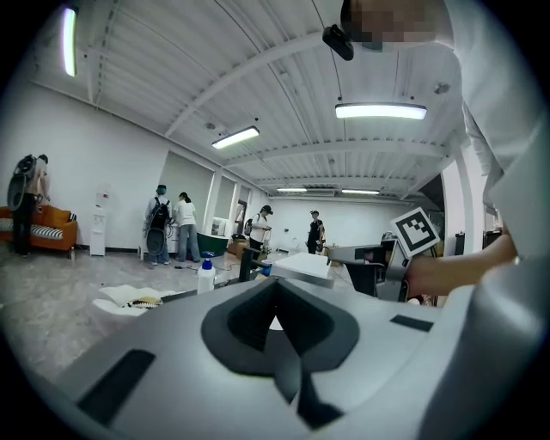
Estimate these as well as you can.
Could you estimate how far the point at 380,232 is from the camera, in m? 3.621 m.
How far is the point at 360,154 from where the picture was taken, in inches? 94.0 in.
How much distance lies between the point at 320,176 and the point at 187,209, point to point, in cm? 372.4 cm.
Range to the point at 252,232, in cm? 260.3 cm.
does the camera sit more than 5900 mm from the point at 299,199 No.
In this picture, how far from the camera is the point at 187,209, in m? 2.357 m.
